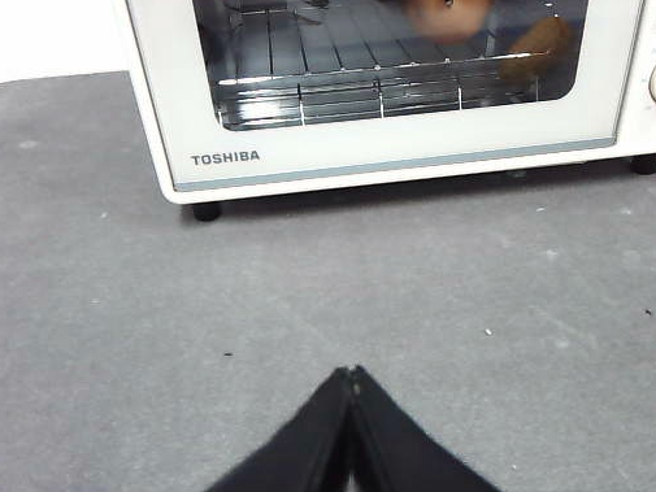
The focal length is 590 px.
For point (43, 322) versus point (221, 381), the deeper object is point (43, 322).
Between point (581, 56) and point (98, 410), the one closer to the camera is point (98, 410).
Point (515, 85) sits deeper in the scene than point (418, 409), by 109 mm.
Looking through the camera, point (103, 260) is about 383 mm away.
